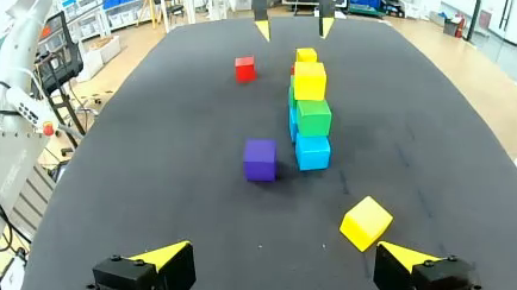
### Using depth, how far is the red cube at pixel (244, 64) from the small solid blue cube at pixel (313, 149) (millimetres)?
213 millimetres

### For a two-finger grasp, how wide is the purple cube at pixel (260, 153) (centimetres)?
3.1 centimetres

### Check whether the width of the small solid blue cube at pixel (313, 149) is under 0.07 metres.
yep

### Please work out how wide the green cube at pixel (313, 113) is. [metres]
0.033 metres

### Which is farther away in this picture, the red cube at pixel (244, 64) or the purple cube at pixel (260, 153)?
the red cube

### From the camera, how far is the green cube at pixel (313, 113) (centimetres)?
24.1 centimetres

